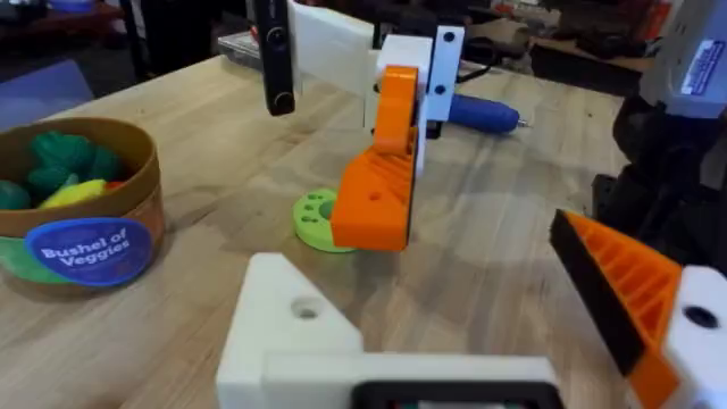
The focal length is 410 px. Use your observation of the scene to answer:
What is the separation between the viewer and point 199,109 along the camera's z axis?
2.027ft

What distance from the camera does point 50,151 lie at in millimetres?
338

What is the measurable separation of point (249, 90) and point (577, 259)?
64.3 centimetres

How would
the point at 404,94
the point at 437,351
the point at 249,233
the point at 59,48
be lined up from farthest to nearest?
the point at 59,48 → the point at 249,233 → the point at 437,351 → the point at 404,94

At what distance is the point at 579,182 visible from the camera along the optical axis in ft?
1.843

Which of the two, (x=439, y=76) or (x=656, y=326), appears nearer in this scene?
(x=656, y=326)

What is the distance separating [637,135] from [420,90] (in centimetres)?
27.2

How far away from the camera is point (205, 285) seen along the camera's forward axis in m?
0.355

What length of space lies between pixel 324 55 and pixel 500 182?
0.299 m

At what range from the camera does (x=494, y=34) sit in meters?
1.533

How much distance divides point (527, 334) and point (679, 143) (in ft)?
0.742

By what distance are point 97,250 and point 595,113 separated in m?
0.818

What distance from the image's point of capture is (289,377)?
8.5cm

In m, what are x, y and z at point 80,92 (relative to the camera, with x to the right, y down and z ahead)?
(-0.997, -0.413, 1.471)

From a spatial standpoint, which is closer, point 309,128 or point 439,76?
point 439,76

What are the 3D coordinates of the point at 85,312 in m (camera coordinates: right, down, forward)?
(-0.213, 0.081, 0.321)

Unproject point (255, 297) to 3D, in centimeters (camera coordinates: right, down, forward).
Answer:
(-2.8, 2.3, 10.9)

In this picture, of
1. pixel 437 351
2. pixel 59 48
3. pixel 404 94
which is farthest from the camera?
pixel 59 48

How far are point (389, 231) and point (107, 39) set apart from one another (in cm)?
389.3

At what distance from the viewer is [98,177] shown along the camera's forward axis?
35.0cm

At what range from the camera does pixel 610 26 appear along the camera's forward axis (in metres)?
1.918

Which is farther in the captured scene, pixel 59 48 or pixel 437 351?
pixel 59 48

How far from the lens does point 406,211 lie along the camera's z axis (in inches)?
8.15
